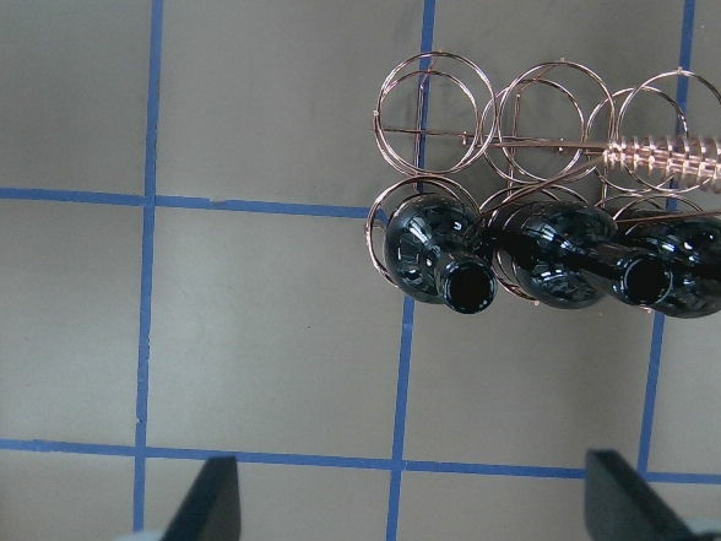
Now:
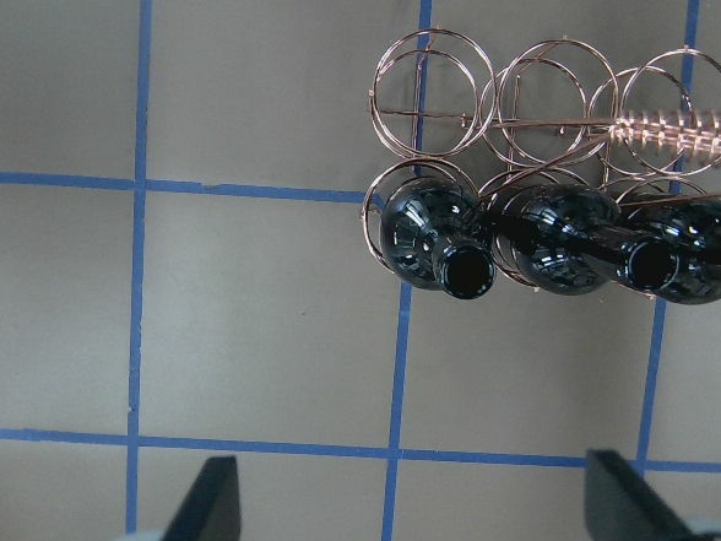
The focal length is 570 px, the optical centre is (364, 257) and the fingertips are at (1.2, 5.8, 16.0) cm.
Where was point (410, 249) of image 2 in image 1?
[413, 264]
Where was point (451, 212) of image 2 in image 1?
[453, 229]
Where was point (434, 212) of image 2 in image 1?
[437, 229]
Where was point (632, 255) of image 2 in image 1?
[627, 272]
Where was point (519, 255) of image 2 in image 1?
[519, 270]
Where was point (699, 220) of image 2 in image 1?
[694, 236]
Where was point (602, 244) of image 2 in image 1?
[600, 260]
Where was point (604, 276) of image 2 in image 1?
[602, 291]
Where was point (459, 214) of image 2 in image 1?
[460, 230]
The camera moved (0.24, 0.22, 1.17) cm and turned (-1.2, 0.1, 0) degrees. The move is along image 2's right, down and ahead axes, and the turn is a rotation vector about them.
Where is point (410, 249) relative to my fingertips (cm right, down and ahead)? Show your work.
Match in image 1: (413, 264)
Lens distortion: small
Corrected for the turn = (413, 264) rotated by (1.2, -0.1, 0) degrees = (412, 252)
Parallax in y = 252 - 249 = 3 px, too small to triangulate
Estimated depth ≈ 33.9 cm
Right of the camera = (x - centre x) · depth / focal length = (410 - 364) · 33.9 / 570 = 2.7 cm
Down from the camera = (y - centre y) · depth / focal length = (249 - 257) · 33.9 / 570 = -0.5 cm
Offset = (right, down, depth) - fingertips = (2.7, -0.5, 33.9) - (1.2, 5.8, 16.0) = (1.5, -6.3, 17.9) cm
Is that point where the fingertips would close? no
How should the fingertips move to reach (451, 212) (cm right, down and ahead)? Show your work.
Match in image 1: (453, 229)
Lens distortion: small
Corrected for the turn = (453, 229) rotated by (1.2, -0.1, 0) degrees = (452, 217)
Parallax in y = 217 - 212 = 5 px, too small to triangulate
Estimated depth ≈ 33.0 cm
Right of the camera = (x - centre x) · depth / focal length = (451 - 364) · 33.0 / 570 = 5.0 cm
Down from the camera = (y - centre y) · depth / focal length = (212 - 257) · 33.0 / 570 = -2.6 cm
Offset = (right, down, depth) - fingertips = (5.0, -2.6, 33.0) - (1.2, 5.8, 16.0) = (3.8, -8.4, 17.0) cm
Is that point where the fingertips would close? no
